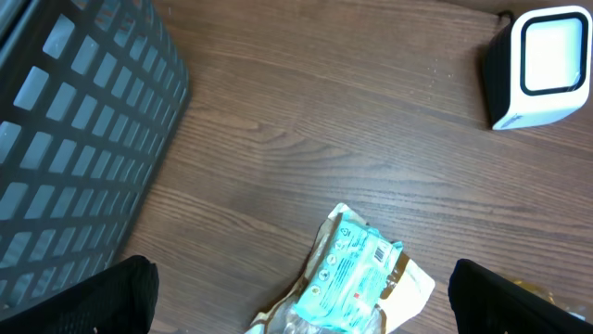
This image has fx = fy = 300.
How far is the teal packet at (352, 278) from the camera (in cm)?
32.6
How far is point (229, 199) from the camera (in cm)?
40.2
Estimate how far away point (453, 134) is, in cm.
40.2
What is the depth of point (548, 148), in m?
0.39
